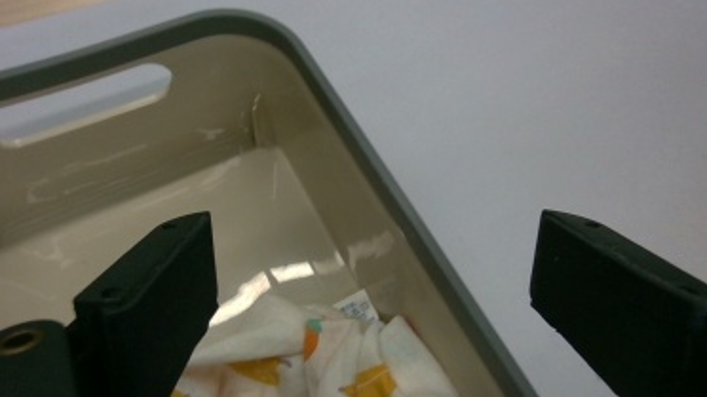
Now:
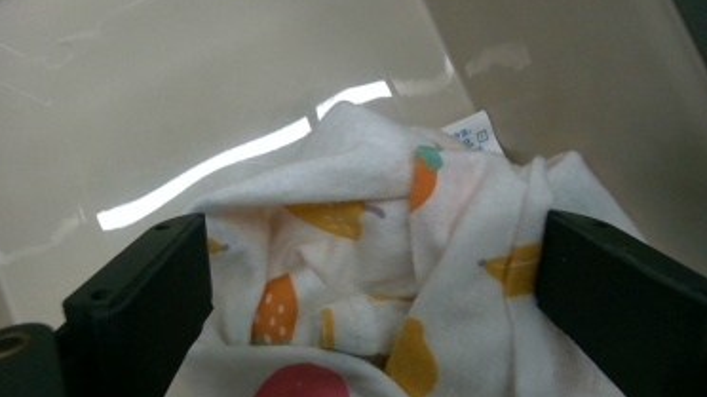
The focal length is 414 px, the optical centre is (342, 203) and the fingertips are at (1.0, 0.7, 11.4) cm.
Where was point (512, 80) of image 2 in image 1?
[375, 265]
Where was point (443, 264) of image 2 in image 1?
[319, 392]
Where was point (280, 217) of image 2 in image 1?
[226, 373]
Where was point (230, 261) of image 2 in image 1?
out of view
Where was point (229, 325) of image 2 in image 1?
out of view
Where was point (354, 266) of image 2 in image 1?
out of view
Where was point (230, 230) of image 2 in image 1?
[190, 383]
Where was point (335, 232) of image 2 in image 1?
[264, 381]
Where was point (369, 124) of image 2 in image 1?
[279, 307]
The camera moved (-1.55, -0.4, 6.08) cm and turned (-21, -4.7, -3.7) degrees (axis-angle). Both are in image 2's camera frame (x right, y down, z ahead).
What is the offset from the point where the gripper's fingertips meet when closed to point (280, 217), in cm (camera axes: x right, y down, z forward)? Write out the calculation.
In image 1: (226, 373)
Lens distortion: small, but the parallax is too slight for a reliable depth
Estimated depth: about 11.0 cm
Right of the camera = (x - centre x) * depth / focal length = (280 - 342) * 11.0 / 414 = -1.6 cm
Down from the camera = (y - centre y) * depth / focal length = (217 - 203) * 11.0 / 414 = 0.4 cm
Offset = (right, down, depth) - fingertips = (-1.6, 0.4, 11.0) - (1.0, 0.7, 11.4) = (-2.6, -0.3, -0.4) cm
If I closed now, would that point be between the fingertips? maybe
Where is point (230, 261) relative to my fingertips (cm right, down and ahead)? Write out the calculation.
In image 1: out of view, so can't triangulate
Estimated depth: about 10.4 cm
Right of the camera = (x - centre x) * depth / focal length = (230 - 342) * 10.4 / 414 = -2.8 cm
Down from the camera = (y - centre y) * depth / focal length = (261 - 203) * 10.4 / 414 = 1.5 cm
Offset = (right, down, depth) - fingertips = (-2.8, 1.5, 10.4) - (1.0, 0.7, 11.4) = (-3.8, 0.8, -1.0) cm
If I closed now, would that point be between the fingertips? maybe
